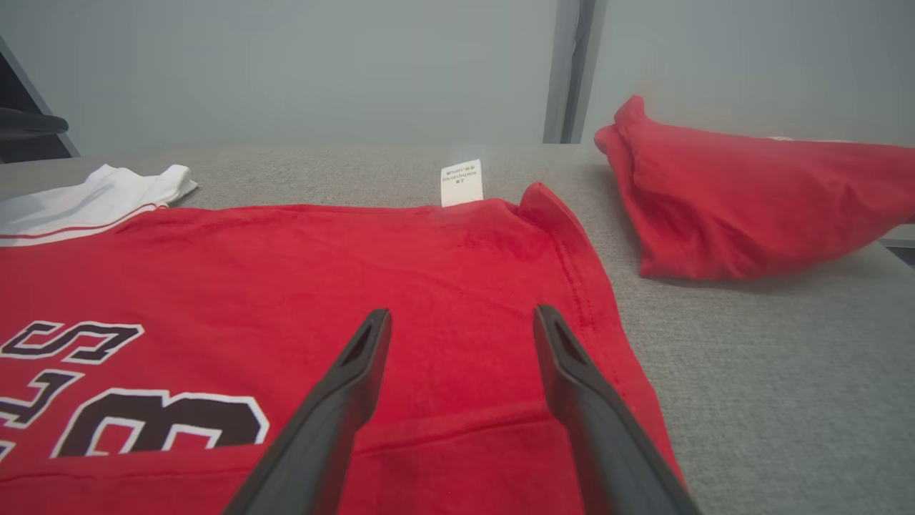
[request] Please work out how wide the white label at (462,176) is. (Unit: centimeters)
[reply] Close to 2.5 cm.
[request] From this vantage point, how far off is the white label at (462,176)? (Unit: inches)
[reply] 8.5 in or so.
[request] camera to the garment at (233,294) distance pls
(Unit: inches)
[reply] Roughly 6.8 in from the viewpoint.
